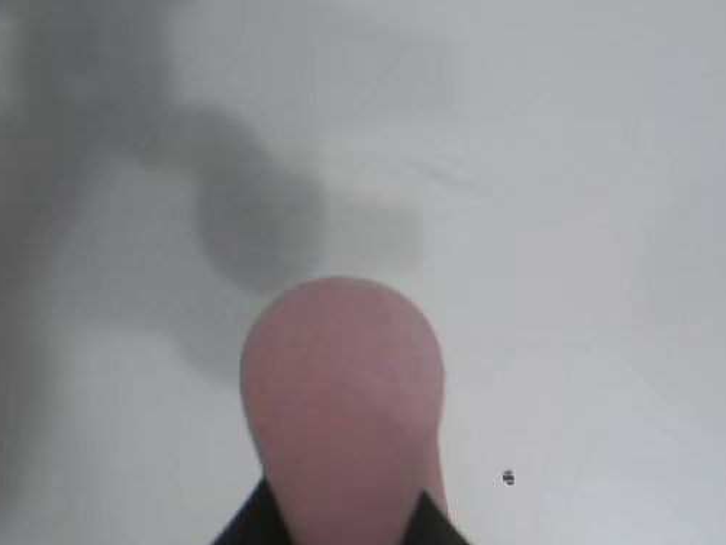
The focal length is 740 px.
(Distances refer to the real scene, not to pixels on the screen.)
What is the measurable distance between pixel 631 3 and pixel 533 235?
89 millimetres

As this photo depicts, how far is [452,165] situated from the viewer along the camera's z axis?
0.27m

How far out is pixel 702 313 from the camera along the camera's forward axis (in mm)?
262

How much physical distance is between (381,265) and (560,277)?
63 millimetres

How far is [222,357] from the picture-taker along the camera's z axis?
270mm

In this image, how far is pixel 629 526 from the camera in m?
0.26

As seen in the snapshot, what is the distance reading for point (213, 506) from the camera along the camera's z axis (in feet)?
0.87

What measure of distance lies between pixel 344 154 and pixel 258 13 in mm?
62

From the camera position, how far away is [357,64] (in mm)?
273

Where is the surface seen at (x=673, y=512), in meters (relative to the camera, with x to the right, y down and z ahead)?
(0.105, 0.082, 0.258)

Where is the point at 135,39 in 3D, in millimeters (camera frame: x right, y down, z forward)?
(-85, -87, 279)

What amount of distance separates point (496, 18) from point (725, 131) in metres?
0.09

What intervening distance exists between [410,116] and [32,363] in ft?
0.55

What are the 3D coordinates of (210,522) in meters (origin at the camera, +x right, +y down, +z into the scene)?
(-0.055, 0.090, 0.266)

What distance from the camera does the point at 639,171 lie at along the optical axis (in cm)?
26.6

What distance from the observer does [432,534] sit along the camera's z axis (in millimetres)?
86

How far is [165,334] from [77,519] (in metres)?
0.07

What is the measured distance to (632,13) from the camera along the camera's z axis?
10.62 inches
